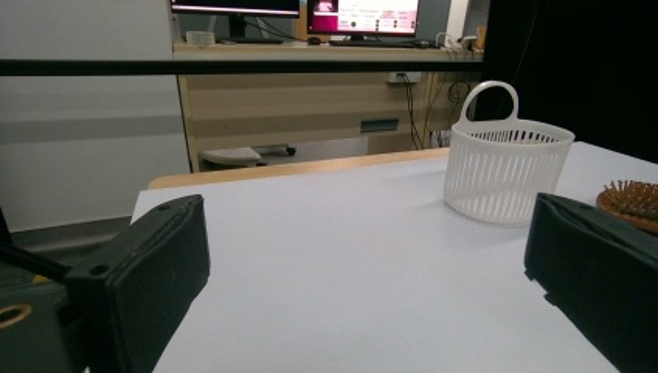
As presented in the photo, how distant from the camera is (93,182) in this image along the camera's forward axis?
4.332 feet

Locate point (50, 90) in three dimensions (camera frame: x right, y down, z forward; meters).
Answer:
(-0.962, -0.329, 1.151)

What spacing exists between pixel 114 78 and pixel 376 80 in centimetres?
106.8

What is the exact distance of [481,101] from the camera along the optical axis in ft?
4.99

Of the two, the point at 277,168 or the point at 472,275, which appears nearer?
the point at 472,275

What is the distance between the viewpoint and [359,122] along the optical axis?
1.66m

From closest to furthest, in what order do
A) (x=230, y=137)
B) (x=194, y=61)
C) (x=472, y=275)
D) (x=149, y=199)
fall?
(x=472, y=275) < (x=149, y=199) < (x=194, y=61) < (x=230, y=137)

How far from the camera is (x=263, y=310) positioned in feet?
0.82

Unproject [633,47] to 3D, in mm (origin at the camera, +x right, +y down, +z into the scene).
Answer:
(1077, -492, 1186)

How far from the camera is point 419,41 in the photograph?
1.80m

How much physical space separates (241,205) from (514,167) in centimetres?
29.8

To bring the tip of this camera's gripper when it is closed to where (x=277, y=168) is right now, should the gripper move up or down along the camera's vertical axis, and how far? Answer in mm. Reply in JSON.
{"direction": "up", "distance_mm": 37}

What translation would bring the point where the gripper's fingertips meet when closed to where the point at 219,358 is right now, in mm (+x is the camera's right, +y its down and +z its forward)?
(-79, 100, 97)

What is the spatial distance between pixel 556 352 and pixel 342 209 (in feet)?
0.78

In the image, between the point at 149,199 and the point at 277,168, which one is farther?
the point at 277,168

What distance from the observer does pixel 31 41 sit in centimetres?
109.4

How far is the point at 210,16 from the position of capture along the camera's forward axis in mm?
1838

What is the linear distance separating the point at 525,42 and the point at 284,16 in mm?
1110

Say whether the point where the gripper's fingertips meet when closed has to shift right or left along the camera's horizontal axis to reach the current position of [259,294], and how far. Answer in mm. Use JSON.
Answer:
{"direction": "left", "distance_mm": 64}

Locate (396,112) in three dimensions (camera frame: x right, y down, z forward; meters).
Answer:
(0.337, -0.372, 1.698)

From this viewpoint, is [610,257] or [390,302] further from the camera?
[390,302]

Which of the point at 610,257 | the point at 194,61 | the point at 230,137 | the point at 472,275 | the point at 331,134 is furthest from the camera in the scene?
the point at 331,134

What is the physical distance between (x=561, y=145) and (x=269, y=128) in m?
1.31

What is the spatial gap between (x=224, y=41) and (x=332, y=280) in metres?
1.40

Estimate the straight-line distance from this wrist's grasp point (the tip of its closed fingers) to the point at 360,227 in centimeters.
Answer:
25.2

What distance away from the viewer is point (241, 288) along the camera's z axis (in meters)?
0.27

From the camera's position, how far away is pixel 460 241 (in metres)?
0.34
